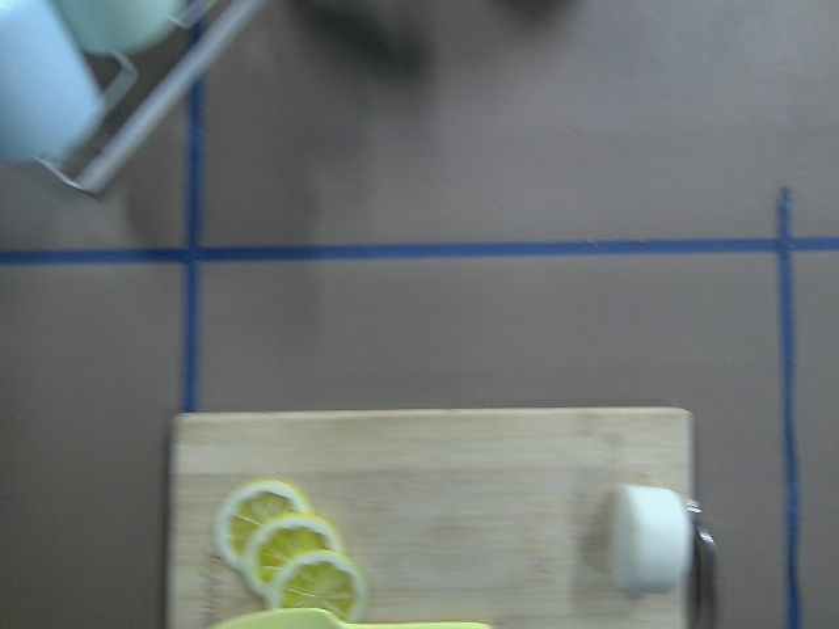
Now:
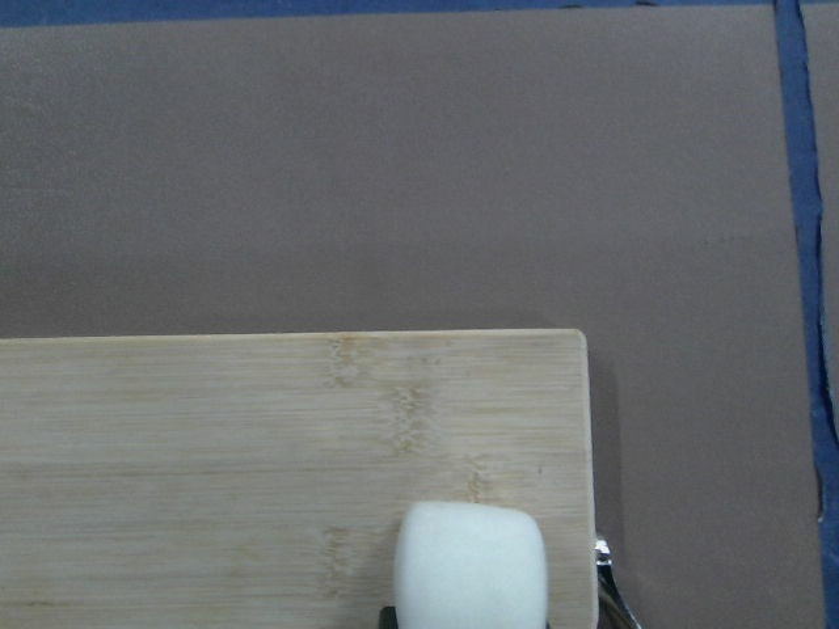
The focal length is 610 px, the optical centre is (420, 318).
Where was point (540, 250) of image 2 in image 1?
[663, 369]
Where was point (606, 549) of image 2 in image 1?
[692, 504]
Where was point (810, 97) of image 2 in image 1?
[787, 297]
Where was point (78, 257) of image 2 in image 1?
[450, 371]
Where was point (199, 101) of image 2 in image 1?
[504, 296]
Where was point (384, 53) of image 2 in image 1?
[591, 273]
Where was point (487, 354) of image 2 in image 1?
[646, 420]
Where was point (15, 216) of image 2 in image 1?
[420, 351]
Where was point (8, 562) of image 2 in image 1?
[440, 510]
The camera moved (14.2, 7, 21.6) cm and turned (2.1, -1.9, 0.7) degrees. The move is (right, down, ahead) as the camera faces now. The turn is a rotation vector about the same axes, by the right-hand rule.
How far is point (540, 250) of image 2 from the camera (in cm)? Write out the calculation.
In image 1: (663, 369)
Lens distortion: small
Corrected for the turn = (663, 369) rotated by (-2.1, 1.9, -0.7) degrees = (688, 389)
Shift in x = 688 - 540 = 148 px
Pixels from centre = 688 - 420 = 268 px
Depth = (focal length * move right - pixels from centre * move ahead) / shift = (610 * 14.2 - 268 * 21.6) / 148 = (8662 - 5788.8) / 148 = 2873.2 / 148 = 19.4 cm
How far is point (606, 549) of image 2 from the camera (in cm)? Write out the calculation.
In image 1: (692, 504)
Lens distortion: small
Corrected for the turn = (692, 504) rotated by (-2.1, 1.9, -0.7) degrees = (723, 528)
Shift in x = 723 - 606 = 117 px
Pixels from centre = 723 - 420 = 303 px
Depth = (focal length * move right - pixels from centre * move ahead) / shift = (610 * 14.2 - 303 * 21.6) / 117 = (8662 - 6544.8) / 117 = 2117.2 / 117 = 18.1 cm
